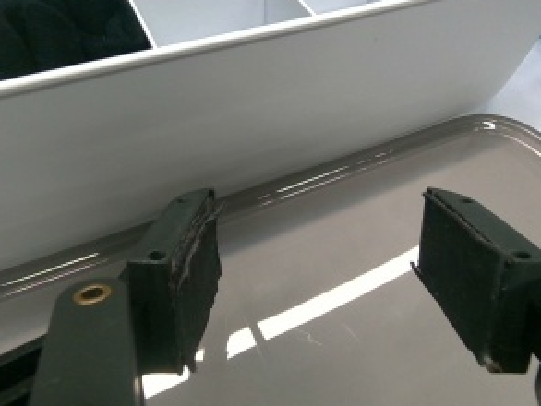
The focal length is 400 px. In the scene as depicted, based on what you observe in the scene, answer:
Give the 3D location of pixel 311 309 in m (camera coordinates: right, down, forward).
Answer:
(0.014, 0.037, 0.142)

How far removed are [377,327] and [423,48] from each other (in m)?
0.100

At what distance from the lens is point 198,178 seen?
0.473 feet

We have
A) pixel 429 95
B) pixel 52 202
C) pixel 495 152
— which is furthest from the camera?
pixel 495 152

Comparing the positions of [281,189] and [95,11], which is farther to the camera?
[281,189]

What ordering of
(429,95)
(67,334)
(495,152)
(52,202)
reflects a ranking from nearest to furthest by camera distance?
(67,334), (52,202), (429,95), (495,152)

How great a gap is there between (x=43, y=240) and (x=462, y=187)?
0.168 m

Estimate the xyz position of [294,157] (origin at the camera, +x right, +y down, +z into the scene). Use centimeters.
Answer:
(1.0, -1.8, 16.1)

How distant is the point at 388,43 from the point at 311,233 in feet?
0.245

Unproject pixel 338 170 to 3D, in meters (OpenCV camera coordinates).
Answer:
(0.030, -0.014, 0.177)

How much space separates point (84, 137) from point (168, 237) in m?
0.049

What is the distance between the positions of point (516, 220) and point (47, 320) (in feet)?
0.605

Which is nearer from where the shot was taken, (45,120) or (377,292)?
(45,120)

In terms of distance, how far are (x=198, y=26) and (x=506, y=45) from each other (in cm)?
13.3

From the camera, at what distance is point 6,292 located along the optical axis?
140 mm

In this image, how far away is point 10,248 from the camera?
131mm

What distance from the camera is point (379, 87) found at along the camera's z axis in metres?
0.147

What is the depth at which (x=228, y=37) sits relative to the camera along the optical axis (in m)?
0.102

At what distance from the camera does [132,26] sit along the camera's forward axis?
0.457 feet

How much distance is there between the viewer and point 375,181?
17.5cm

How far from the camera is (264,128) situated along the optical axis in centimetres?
13.7

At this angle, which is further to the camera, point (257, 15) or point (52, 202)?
point (257, 15)

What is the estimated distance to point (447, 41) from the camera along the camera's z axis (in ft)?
0.469
